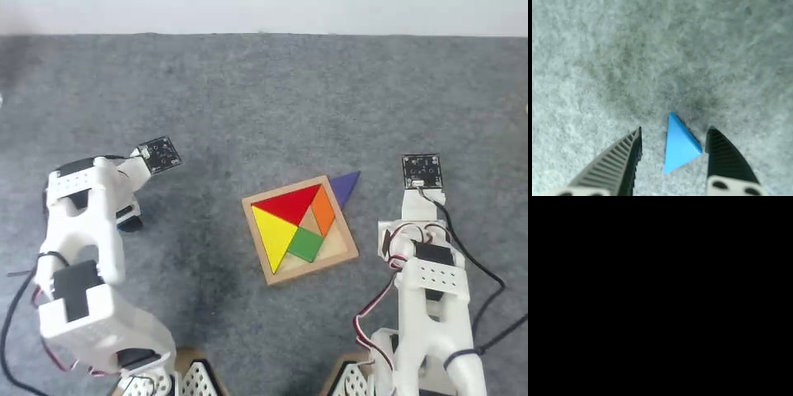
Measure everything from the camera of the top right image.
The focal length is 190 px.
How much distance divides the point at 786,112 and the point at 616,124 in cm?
11.1

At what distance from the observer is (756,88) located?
109 mm

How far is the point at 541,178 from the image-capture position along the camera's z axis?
16.4 cm

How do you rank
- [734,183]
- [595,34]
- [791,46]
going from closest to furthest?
[734,183], [791,46], [595,34]

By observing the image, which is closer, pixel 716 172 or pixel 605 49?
pixel 716 172

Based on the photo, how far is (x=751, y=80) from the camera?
0.353 feet

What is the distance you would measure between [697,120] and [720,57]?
4.3 cm

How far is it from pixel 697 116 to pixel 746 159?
0.05 meters

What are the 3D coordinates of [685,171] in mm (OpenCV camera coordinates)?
(20, 55, 138)

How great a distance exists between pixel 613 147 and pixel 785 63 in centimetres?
10.3

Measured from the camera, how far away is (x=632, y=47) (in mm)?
116

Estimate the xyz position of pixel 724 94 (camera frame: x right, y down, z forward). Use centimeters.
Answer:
(4.0, -0.1, 11.3)

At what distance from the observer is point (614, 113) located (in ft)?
0.44

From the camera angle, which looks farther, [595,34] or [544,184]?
[544,184]

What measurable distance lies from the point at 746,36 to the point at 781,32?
0.02 m

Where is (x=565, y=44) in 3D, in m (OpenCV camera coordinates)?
(-0.064, -0.036, 0.128)

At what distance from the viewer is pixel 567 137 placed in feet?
0.48

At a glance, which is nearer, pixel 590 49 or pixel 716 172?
pixel 716 172

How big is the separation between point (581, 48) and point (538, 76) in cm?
4.6

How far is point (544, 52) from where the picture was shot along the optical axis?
0.442 ft

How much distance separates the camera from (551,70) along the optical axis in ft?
0.45

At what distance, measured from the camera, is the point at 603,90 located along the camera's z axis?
0.13 metres

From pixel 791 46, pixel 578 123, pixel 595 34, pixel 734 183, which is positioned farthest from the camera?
pixel 578 123
